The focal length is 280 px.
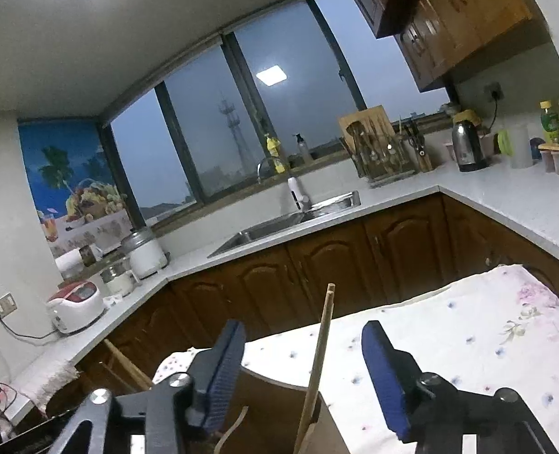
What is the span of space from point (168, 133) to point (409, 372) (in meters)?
2.213

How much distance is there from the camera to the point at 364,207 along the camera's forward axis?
110.2 centimetres

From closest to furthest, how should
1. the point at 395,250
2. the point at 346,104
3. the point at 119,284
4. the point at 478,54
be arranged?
the point at 478,54, the point at 395,250, the point at 119,284, the point at 346,104

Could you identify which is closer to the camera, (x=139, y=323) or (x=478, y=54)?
(x=478, y=54)

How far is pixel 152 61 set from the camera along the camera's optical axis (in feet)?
5.344

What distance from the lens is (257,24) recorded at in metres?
1.611

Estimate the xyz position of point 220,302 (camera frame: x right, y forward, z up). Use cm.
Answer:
(-29.8, 134.2, -37.2)

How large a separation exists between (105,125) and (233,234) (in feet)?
5.050

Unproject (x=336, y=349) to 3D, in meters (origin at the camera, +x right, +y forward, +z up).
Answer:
(0.087, 0.399, -0.189)

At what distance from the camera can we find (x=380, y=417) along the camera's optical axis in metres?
0.250

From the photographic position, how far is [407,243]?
1.064m

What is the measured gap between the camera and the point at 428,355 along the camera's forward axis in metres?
0.305

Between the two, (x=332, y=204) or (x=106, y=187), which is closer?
(x=332, y=204)

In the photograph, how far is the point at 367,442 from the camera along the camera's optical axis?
22.3 centimetres

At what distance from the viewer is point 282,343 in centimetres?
46.9

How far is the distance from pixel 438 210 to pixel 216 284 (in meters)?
1.059

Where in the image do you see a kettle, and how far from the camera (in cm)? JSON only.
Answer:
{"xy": [468, 147], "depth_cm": 94.7}

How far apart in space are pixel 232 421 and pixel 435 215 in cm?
107.8

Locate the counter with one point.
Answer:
(545, 209)
